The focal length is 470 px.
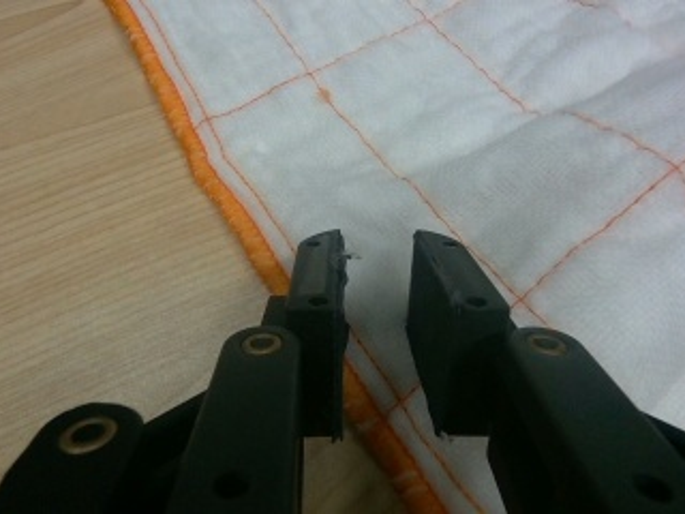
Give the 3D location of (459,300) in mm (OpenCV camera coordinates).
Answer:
(18, 7, 74)

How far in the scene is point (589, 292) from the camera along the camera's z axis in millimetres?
113

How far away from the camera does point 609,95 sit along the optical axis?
140 millimetres

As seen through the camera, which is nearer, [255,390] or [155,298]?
[255,390]

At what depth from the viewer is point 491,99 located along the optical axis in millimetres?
141

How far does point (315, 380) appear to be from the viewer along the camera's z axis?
0.252ft

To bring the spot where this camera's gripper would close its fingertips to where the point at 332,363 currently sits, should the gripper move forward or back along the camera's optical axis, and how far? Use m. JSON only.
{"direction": "back", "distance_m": 0.038}

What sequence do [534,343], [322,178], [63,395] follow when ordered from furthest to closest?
1. [322,178]
2. [63,395]
3. [534,343]

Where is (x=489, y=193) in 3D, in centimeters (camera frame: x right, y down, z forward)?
(4.0, -1.7, 12.7)

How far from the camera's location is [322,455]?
10.0 centimetres

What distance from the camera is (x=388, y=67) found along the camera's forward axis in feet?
0.487

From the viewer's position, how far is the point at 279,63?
152mm

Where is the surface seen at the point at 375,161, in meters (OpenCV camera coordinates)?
(0.009, -0.027, 0.133)

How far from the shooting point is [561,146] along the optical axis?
0.132m

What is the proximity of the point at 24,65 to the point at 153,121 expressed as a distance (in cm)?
5.8

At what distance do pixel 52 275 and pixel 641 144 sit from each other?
16.5 centimetres

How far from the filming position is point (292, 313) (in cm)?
7.4

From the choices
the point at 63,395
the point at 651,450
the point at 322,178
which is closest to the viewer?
the point at 651,450

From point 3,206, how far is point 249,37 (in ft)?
0.306

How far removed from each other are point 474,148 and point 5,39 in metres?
0.168

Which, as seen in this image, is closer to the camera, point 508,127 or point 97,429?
point 97,429

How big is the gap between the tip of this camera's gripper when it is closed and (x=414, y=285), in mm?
21

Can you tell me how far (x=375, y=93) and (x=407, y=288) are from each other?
0.236 feet

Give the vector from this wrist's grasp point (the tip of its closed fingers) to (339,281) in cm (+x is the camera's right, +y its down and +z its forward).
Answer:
(-0.8, -0.3, -2.8)

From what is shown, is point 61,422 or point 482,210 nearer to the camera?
point 61,422

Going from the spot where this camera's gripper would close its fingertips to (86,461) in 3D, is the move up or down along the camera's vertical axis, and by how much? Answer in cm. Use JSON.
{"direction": "down", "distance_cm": 1.6}

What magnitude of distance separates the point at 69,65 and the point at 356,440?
6.01 inches
